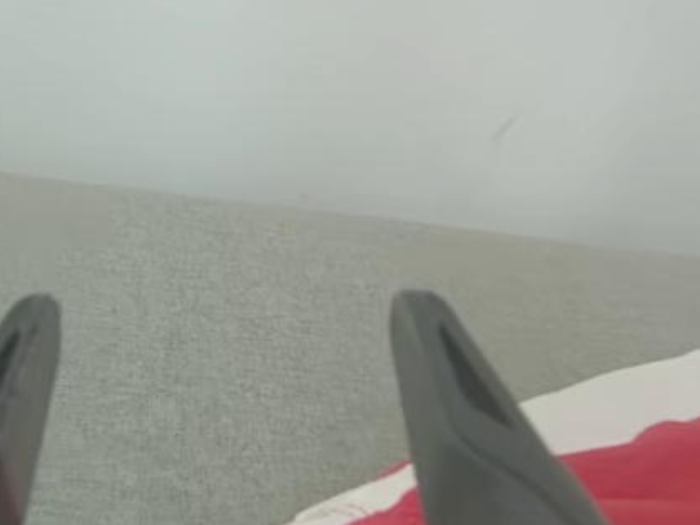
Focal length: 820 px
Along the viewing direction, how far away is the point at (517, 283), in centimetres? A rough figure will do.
36

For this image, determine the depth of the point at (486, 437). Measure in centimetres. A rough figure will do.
8

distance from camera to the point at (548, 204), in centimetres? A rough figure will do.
58

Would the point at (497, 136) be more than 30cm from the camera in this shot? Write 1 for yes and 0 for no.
1

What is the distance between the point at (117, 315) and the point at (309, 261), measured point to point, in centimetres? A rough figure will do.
9

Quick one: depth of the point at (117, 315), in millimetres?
264

